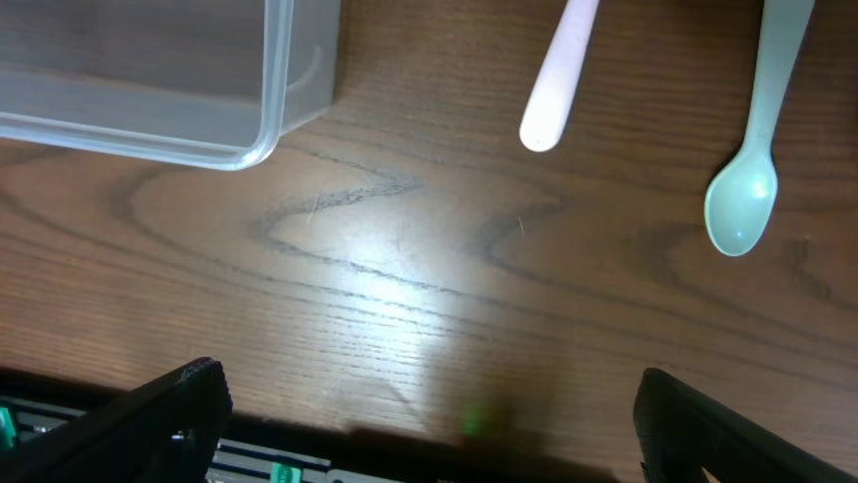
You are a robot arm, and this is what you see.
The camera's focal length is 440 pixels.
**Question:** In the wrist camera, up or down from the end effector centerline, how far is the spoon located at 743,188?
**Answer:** Up by 0.3 cm

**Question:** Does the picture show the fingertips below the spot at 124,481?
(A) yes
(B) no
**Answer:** (B)

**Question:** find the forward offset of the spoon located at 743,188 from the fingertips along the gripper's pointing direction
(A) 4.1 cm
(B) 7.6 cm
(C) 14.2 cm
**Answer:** (C)

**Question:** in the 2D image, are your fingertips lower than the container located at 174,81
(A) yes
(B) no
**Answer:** (A)

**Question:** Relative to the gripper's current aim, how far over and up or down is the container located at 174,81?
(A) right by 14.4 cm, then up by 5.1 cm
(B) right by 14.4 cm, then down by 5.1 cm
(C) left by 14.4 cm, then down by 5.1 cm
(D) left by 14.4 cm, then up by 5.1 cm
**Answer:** (D)

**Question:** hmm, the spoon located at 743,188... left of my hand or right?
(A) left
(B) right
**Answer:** (B)

